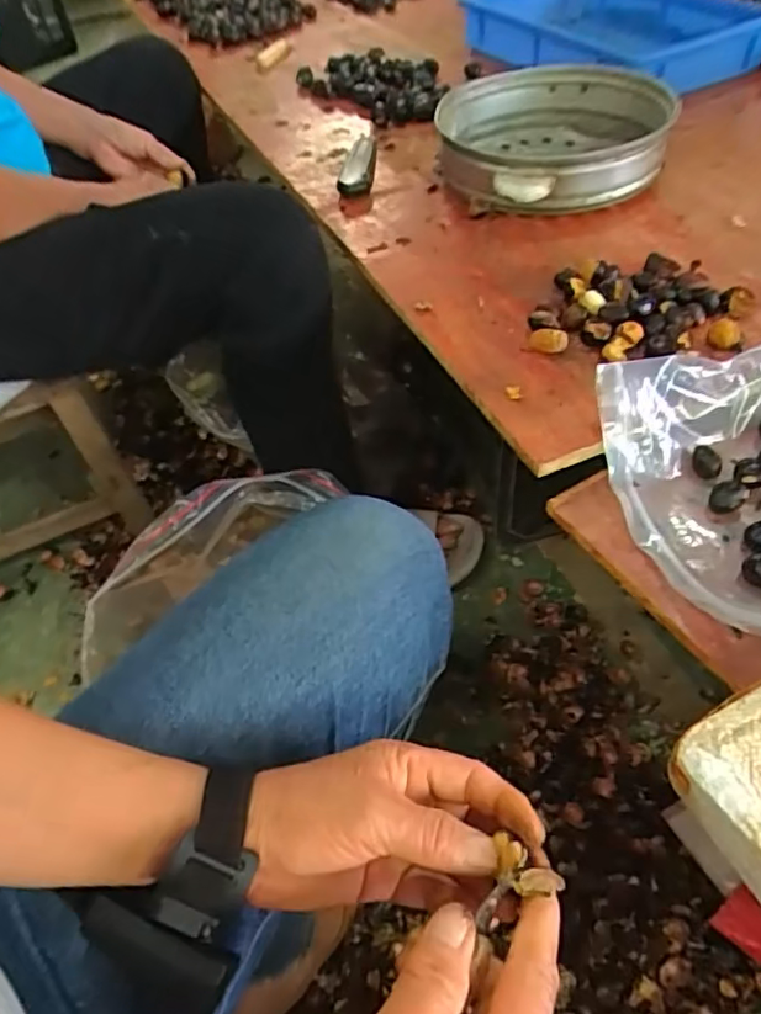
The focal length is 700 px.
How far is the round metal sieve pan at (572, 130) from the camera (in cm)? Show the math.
Edges: (434, 116), (678, 116)
Physical span ≈ 25.8 cm
Apparent span = 678 - 434 = 244 px
Depth = focal length · physical span / apparent span = 700 · 25.8 / 244 = 74.0 cm
